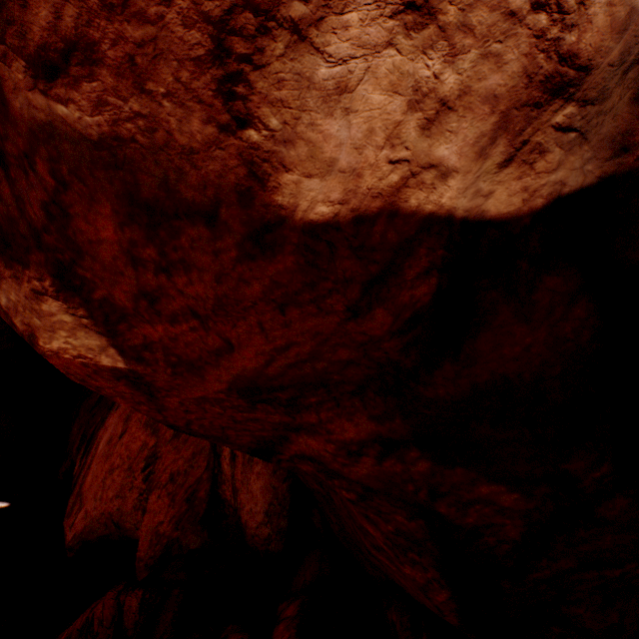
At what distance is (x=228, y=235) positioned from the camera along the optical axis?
4.10 ft

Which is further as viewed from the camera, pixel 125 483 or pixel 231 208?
pixel 125 483

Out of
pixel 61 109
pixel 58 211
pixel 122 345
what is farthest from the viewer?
pixel 122 345

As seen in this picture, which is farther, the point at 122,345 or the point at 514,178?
the point at 122,345

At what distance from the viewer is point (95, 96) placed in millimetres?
1071

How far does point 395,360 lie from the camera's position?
1765mm

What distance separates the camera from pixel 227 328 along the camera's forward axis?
5.38 ft

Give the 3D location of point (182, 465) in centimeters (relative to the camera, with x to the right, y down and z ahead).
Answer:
(-307, 327, 714)

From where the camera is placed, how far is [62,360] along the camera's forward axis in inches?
84.2

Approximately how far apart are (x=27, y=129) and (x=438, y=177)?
1.57m

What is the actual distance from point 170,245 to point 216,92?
2.09ft

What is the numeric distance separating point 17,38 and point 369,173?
4.04ft

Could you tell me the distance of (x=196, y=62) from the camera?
0.95m

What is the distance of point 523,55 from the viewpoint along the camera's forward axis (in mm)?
990

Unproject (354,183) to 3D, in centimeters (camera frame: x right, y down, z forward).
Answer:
(12, -48, 112)

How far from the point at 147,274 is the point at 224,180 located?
717 millimetres

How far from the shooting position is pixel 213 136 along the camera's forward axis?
41.0 inches

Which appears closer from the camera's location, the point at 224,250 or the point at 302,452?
the point at 224,250

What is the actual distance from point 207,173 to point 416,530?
259cm

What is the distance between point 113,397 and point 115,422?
21.3ft

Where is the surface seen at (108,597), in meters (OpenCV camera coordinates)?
(-3.81, 5.02, 5.77)

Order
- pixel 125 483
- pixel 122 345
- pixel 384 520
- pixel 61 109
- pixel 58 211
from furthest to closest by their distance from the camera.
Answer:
pixel 125 483 → pixel 384 520 → pixel 122 345 → pixel 58 211 → pixel 61 109

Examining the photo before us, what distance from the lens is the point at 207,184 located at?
3.73 feet
